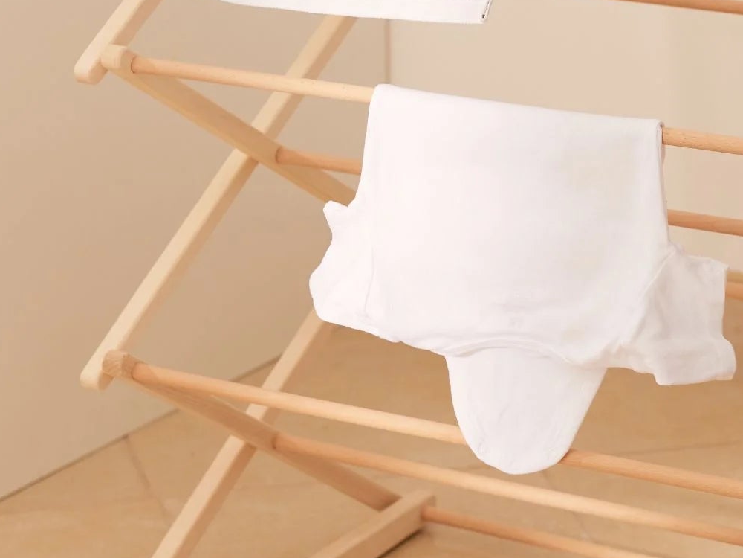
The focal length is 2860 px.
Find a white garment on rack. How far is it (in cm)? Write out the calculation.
Pixel: (519, 262)
Edges: (361, 170), (727, 378)
Size in the image = sqrt((727 - 361)^2 + (378 - 170)^2) = 421 px
Real size: about 35.4 cm
Depth = focal length * real size / size in the image = 2860 * 35.4 / 421 = 240.5 cm
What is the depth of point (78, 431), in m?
3.208
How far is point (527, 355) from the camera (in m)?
2.423
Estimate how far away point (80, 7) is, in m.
3.110
